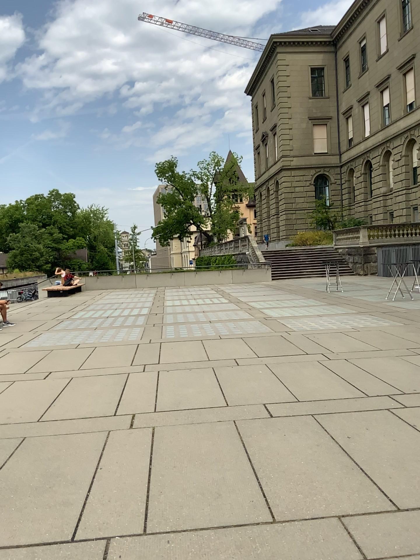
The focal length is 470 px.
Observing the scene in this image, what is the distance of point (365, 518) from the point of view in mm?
2658

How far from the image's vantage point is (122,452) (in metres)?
3.66

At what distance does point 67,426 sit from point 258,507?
2165mm

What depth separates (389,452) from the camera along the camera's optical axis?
3484mm

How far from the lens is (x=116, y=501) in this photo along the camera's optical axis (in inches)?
116

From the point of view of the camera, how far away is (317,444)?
12.1 feet

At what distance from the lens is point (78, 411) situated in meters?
4.66

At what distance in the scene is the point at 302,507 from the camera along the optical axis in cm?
279

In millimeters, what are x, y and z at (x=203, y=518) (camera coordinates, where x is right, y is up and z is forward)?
(-43, -1404, 2725)

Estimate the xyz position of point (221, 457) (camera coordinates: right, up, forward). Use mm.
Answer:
(76, -1347, 3510)

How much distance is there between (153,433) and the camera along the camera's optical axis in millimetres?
4031

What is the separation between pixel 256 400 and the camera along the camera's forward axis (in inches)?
188

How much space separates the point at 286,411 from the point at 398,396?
1.24m

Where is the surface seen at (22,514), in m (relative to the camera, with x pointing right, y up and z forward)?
(-1.16, -1.45, 2.87)
